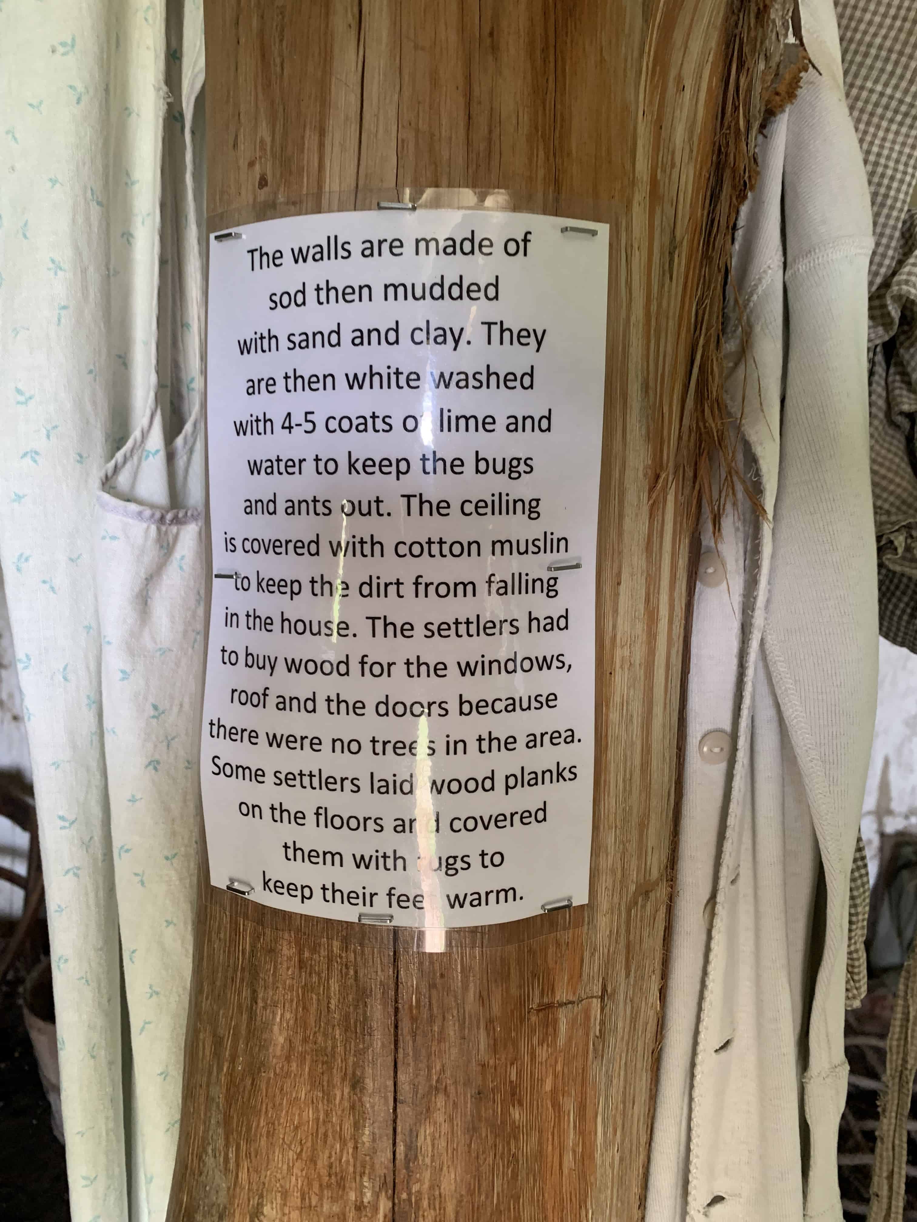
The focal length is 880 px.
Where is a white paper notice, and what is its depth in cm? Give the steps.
Location: (402, 562)
Opposite edges: (398, 924), (412, 215)
Span in pixels = sqrt((412 - 398)**2 + (924 - 215)**2) = 709 px
Real span ~ 25.3 cm
Depth = focal length * real span / span in pixels = 880 * 25.3 / 709 = 31.4 cm
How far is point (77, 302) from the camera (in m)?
0.404
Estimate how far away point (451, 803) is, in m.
0.316
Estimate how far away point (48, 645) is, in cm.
42.8
